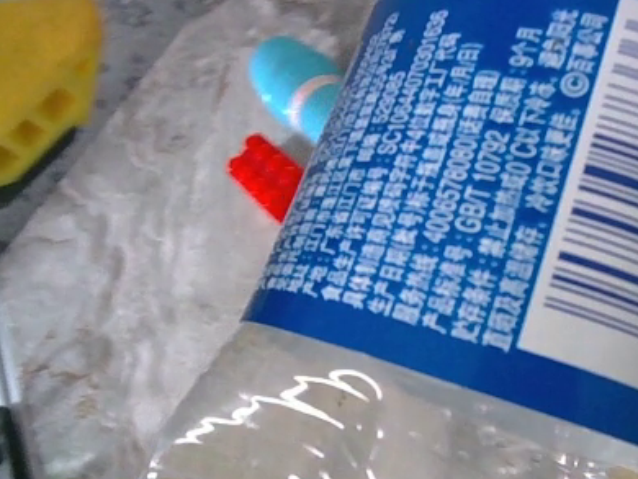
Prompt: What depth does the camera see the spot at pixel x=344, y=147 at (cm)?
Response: 8.3 cm

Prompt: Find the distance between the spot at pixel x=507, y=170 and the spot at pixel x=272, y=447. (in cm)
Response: 4.0 cm

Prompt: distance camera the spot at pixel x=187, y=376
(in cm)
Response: 36.9 cm

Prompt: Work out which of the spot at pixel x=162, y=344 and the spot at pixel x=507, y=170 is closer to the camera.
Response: The spot at pixel x=507, y=170

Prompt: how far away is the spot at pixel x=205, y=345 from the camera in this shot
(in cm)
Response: 37.1 cm

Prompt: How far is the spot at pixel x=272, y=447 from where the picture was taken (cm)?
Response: 7.1 cm

